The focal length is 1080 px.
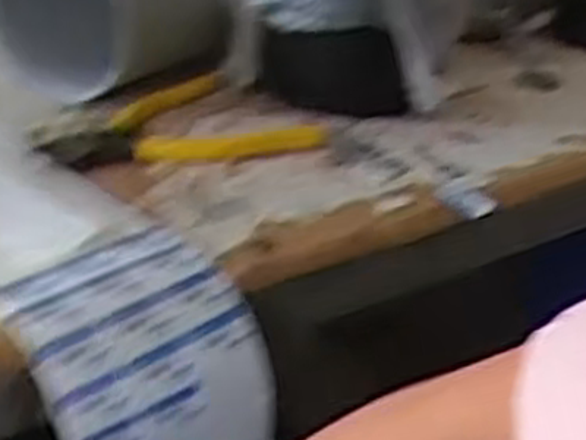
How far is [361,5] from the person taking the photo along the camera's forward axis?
0.70 m

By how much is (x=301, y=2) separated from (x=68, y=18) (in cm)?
17.8

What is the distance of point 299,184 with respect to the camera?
663 millimetres

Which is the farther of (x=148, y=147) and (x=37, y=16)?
(x=37, y=16)

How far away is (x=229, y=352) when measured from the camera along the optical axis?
551 mm

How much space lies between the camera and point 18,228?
58.4cm

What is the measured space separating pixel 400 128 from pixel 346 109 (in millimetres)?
46

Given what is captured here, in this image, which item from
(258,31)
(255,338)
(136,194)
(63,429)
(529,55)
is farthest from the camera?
(529,55)

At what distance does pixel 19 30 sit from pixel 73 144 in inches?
7.03

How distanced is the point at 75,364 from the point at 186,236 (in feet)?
0.36

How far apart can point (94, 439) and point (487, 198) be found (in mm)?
282

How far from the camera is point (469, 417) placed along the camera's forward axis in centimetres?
39.5

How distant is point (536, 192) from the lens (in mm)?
694

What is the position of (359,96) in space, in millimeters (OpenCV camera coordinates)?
(46, -86, 748)

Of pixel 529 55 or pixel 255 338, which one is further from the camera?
pixel 529 55

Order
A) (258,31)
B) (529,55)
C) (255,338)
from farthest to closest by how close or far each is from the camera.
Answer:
(529,55)
(258,31)
(255,338)

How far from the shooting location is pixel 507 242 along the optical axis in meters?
0.69

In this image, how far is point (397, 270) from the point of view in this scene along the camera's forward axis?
62.6 centimetres

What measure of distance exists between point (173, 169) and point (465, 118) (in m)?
0.23

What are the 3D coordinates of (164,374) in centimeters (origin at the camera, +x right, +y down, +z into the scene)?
(-6.2, 7.4, 53.1)

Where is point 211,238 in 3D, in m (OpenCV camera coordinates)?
(-0.044, 0.010, 0.600)

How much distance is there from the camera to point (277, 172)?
672mm

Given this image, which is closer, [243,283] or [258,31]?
[243,283]
